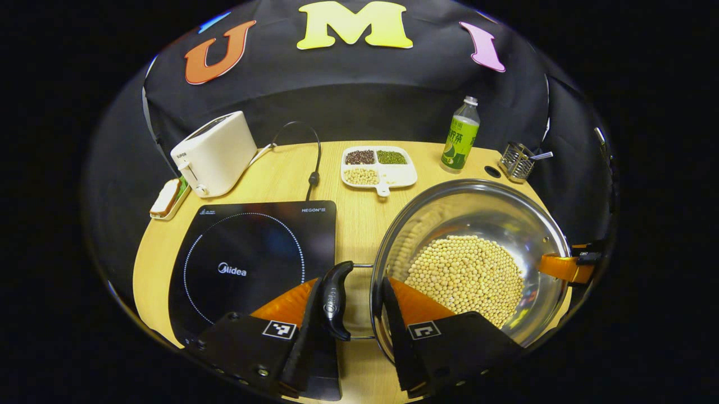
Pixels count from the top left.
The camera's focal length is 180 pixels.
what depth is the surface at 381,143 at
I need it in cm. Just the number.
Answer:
45.3
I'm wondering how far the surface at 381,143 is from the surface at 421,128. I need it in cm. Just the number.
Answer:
18.8
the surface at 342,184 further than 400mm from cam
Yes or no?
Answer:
No.
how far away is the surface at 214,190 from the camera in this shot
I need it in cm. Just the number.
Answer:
29.4
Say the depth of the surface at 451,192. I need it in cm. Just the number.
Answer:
17.9
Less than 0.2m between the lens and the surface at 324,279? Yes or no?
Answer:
Yes.
